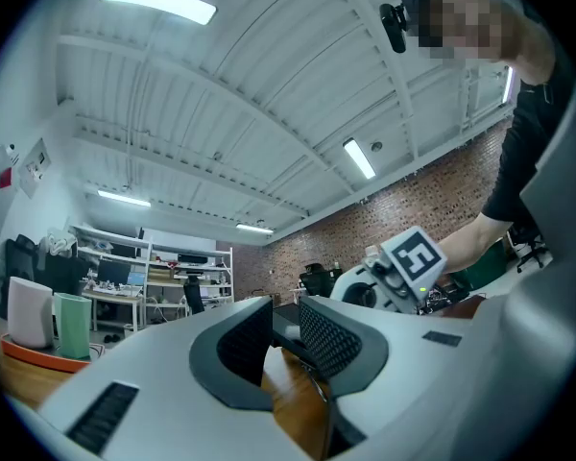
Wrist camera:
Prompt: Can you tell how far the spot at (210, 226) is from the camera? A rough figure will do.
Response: 4.4 m

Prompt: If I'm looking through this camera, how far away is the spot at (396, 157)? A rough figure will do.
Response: 2.7 m

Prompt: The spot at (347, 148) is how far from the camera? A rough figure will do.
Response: 2.0 m

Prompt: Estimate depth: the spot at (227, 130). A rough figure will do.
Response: 1.8 m

